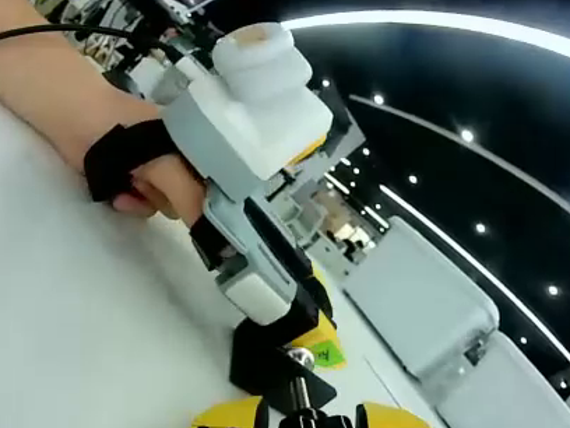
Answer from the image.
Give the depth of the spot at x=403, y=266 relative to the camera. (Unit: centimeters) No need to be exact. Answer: approx. 77 cm
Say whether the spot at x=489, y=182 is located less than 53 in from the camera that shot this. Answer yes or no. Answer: no
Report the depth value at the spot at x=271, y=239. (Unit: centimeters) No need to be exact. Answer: approx. 19 cm
